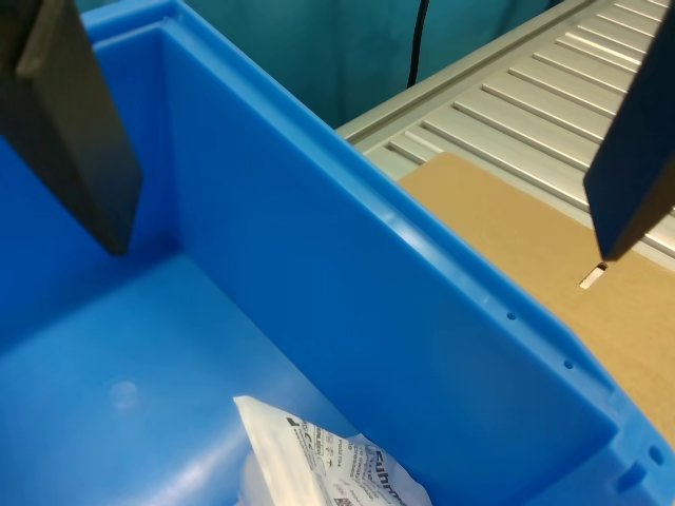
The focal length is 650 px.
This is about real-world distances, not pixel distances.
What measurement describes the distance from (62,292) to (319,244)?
0.138m

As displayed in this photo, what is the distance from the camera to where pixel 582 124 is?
1.640 feet

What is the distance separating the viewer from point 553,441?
19.7 centimetres

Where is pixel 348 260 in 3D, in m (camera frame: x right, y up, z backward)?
(0.003, -0.003, -0.231)

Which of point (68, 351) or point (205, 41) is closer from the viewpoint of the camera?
point (205, 41)

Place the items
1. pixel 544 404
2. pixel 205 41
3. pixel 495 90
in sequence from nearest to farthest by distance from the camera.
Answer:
pixel 544 404 → pixel 205 41 → pixel 495 90

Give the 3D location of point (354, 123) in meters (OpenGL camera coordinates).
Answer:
(0.011, 0.093, -0.475)

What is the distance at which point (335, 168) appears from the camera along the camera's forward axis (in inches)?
8.53

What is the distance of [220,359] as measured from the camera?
30.9 cm

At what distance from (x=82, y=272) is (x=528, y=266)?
0.797 feet

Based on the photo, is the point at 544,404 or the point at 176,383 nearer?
the point at 544,404

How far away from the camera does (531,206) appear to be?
0.422 metres

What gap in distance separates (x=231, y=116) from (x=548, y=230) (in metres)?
0.240

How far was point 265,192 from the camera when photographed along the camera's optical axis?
0.252 m

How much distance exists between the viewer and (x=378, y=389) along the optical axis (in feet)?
0.860

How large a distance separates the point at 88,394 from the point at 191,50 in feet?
0.509

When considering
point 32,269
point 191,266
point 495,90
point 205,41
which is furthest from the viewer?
point 495,90

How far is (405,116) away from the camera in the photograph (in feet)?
1.616

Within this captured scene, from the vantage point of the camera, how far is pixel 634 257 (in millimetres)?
394

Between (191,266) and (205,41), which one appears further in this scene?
(191,266)

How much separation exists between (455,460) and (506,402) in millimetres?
50

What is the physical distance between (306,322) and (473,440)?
88 millimetres

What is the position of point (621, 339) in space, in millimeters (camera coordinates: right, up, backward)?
(149, -47, -349)
